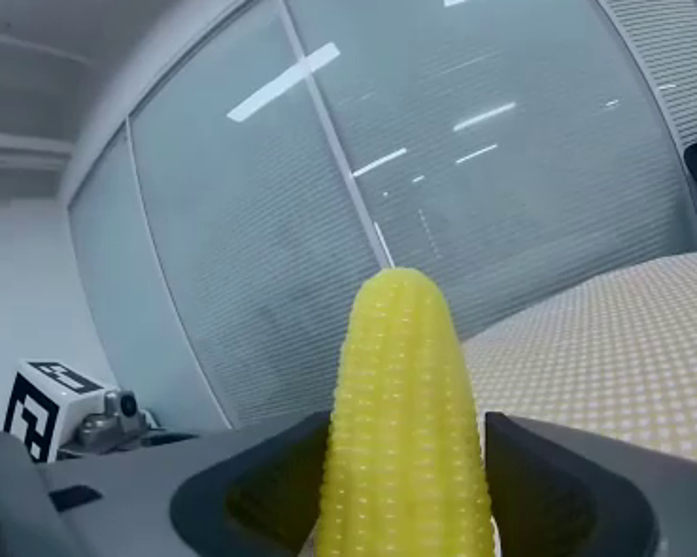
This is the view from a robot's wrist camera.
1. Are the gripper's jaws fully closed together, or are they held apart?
The jaws are held apart, with an object between them.
2. Along the viewing direction, how far away is point (516, 187) (inches)? Answer in JSON.
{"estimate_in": 29.5}
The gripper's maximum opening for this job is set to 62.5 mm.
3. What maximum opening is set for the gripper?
62.5 mm
4. Which is nearer to us in this shot, point (199, 401) or the corn cob @ (397, 512)? Answer in JSON.
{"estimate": "corn cob @ (397, 512)"}
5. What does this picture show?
A yellow corn cob sits between the dark jaws of a gripper, with a checked cloth surface, large glass panels with blinds, and a white box with black markers around it.
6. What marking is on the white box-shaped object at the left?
It has black-and-white square marker patterns on its faces.
7. Let me know the depth of point (573, 67). Use inches. Answer in JSON.
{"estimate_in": 23.8}
8. Is point (410, 51) less than 74 in out from the lens? Answer in JSON.
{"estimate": true}
